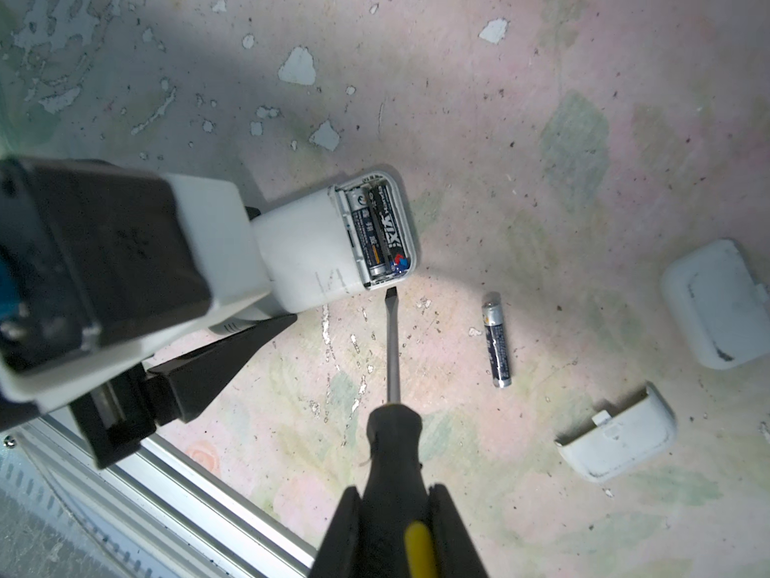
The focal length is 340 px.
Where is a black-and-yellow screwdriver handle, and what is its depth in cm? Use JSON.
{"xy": [394, 504], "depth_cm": 8.0}
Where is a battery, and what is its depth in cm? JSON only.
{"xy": [493, 300], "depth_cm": 18.2}
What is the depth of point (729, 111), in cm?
14.8
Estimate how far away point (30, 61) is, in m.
0.21
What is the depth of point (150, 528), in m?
0.26
